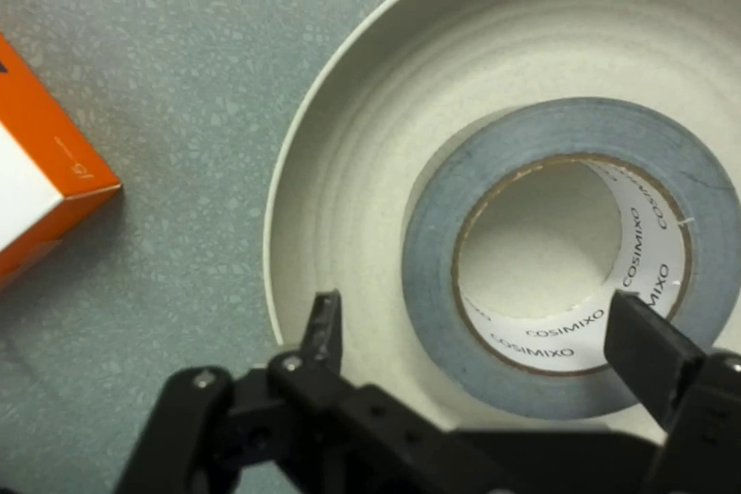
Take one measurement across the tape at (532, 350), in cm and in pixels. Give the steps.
Real size ≈ 12.1 cm
Edges: (433, 359), (709, 151)
Apparent size = sqrt((709 - 433)^2 + (359 - 151)^2) = 346 px
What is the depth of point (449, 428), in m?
0.25
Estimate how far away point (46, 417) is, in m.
0.27
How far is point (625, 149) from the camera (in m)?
0.17
